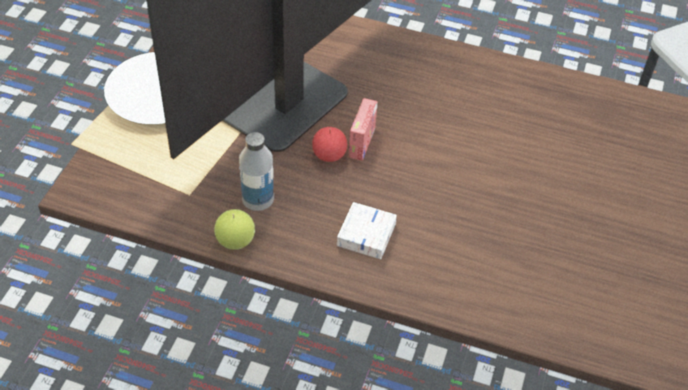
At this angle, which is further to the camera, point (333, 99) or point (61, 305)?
point (61, 305)

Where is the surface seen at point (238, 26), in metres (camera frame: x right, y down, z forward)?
(-0.172, -0.275, 1.575)

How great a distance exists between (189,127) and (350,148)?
0.30 metres

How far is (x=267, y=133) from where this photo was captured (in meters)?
1.76

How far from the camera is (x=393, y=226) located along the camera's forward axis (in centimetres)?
163.9

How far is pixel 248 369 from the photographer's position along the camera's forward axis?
7.799 ft

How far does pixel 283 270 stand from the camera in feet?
5.18

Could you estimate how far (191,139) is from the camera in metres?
1.63

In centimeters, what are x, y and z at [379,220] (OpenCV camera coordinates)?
(5.9, 4.3, 162.2)

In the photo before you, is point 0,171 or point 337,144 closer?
point 337,144

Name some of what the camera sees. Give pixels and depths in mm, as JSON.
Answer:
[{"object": "box", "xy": [363, 129], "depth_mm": 1695}]

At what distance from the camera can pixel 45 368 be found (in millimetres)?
2360

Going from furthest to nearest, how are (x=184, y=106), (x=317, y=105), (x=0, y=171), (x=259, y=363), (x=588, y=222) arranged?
1. (x=0, y=171)
2. (x=259, y=363)
3. (x=317, y=105)
4. (x=588, y=222)
5. (x=184, y=106)

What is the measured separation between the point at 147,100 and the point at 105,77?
128.7 cm

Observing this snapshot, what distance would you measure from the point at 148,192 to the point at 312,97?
365 mm

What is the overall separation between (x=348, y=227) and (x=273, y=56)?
0.34 metres

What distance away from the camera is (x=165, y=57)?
1.46 metres

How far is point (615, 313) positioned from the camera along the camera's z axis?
60.93 inches
